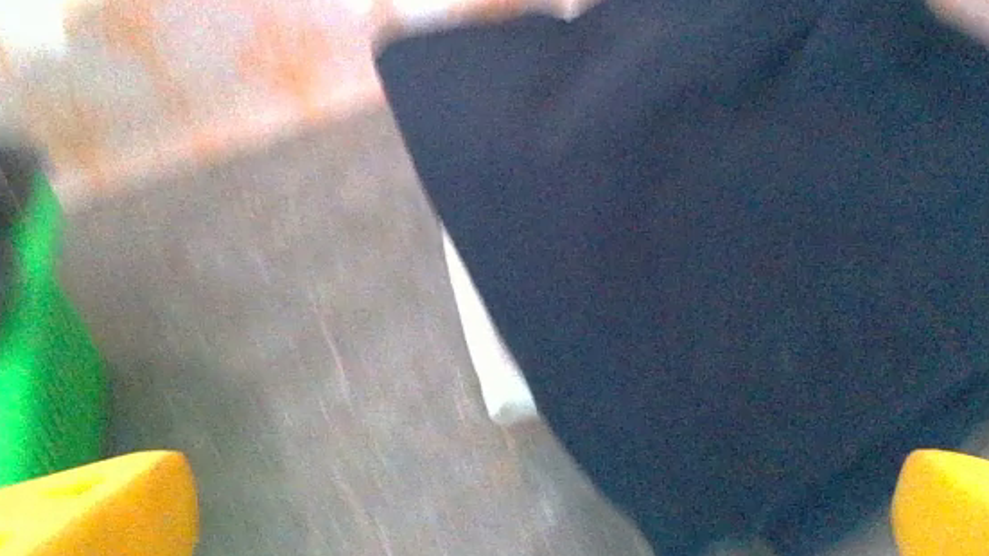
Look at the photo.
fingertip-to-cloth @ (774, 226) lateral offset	7.1 centimeters to the right
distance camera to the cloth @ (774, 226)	21.7 centimeters
